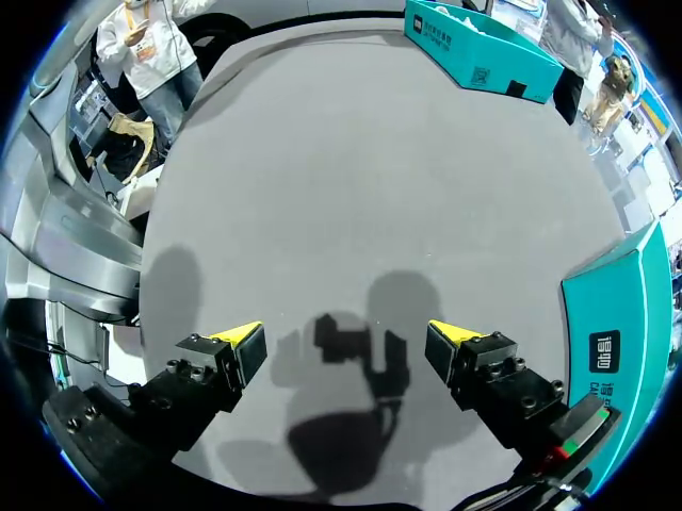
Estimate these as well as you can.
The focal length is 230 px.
Looking at the spot at pixel (388, 404) and the spot at pixel (478, 261), the camera sits closer to the spot at pixel (388, 404).
The distance from the camera to the spot at pixel (188, 284) is 24 cm.
From where the picture was taken, the spot at pixel (403, 80) is about 34 cm away.
